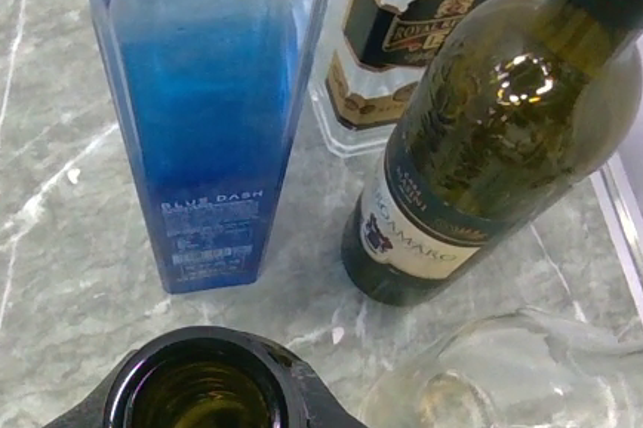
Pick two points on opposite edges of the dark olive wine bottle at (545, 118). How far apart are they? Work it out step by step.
Actual size ≈ 6.9 cm
Endpoints: (436, 59), (609, 153)
Size in the image = √((609 - 436)² + (153 - 59)²) = 197 px
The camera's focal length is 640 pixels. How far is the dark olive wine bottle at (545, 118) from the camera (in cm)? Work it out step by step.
Distance from the camera = focal length · actual size / size in the image = 640 · 6.9 / 197 = 22.4 cm
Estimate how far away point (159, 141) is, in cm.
21.1
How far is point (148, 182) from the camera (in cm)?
23.9
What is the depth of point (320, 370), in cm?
38.7
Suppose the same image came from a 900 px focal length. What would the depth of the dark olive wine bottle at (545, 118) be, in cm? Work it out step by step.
Distance from the camera = focal length · actual size / size in the image = 900 · 6.9 / 197 = 31.5 cm
